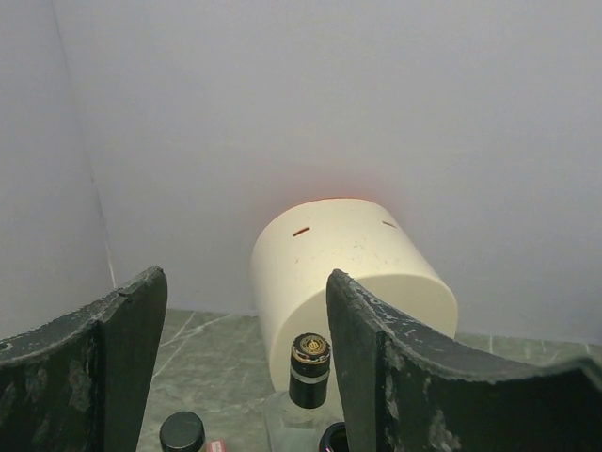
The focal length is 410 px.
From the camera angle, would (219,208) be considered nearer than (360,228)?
No

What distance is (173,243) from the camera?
25.97 inches

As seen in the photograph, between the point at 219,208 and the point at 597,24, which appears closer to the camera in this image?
the point at 597,24

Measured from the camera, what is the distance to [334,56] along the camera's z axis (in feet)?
1.688

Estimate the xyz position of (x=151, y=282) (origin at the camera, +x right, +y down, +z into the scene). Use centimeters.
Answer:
(-4.7, 1.8, 12.3)

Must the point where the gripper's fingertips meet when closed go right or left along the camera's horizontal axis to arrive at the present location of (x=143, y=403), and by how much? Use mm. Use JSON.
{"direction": "left", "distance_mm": 27}

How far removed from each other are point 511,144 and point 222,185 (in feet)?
1.309

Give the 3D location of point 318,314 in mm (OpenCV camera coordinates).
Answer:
(17, 93, 433)

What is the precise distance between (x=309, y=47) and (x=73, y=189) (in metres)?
0.384

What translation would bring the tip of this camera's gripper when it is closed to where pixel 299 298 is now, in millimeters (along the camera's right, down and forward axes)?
(18, 58, 280)

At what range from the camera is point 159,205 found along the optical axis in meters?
0.628

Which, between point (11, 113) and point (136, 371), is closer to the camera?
point (136, 371)

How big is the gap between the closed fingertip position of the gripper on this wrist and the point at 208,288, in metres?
0.575

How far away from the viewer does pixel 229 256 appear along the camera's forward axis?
665mm

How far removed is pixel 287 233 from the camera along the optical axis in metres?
0.515

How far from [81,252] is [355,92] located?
0.461 meters

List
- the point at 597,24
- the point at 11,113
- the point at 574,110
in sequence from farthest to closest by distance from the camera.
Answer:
1. the point at 574,110
2. the point at 597,24
3. the point at 11,113

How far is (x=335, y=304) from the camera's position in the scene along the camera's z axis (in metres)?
0.133

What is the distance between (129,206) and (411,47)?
1.533 feet

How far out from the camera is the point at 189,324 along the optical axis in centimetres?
68.4

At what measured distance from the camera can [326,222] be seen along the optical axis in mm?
508

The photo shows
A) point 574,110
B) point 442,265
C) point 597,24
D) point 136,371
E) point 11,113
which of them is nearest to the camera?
point 136,371

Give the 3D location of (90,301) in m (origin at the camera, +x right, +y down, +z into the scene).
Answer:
(-0.340, 0.122, 0.624)

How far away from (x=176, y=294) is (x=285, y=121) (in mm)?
366

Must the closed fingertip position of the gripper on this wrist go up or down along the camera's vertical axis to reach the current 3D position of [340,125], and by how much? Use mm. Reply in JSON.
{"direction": "up", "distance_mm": 153}

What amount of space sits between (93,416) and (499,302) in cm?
70.4

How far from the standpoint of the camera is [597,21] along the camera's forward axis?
1.607 feet
